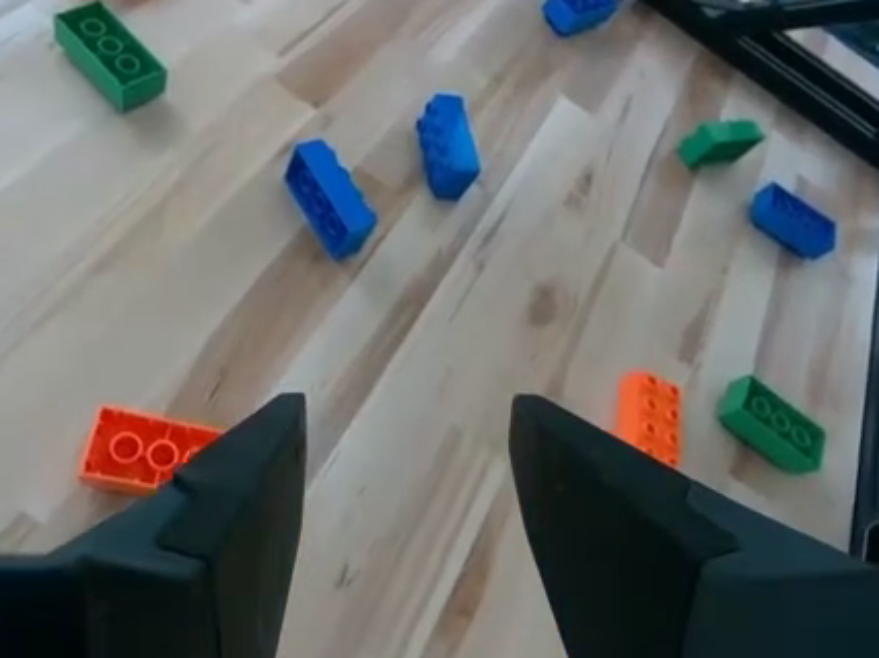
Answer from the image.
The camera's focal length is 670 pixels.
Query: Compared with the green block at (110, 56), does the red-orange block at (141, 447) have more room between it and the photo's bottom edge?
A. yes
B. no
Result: B
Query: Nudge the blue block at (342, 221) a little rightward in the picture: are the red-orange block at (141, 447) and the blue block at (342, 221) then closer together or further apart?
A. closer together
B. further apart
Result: B
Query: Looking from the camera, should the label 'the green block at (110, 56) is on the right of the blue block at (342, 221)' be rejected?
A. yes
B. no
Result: A
